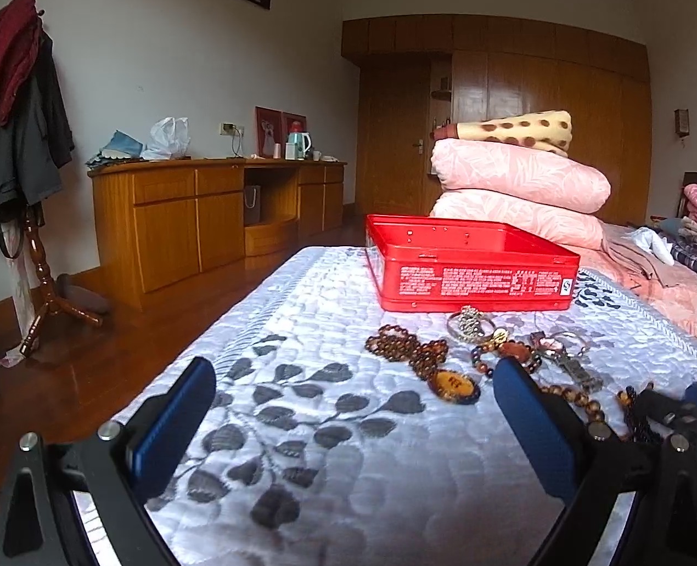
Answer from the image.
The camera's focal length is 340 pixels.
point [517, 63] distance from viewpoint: 270 cm
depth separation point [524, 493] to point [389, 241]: 42 cm
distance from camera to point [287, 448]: 17 cm
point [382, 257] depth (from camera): 35 cm
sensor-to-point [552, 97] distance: 267 cm
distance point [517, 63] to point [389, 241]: 356 cm
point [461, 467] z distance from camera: 15 cm
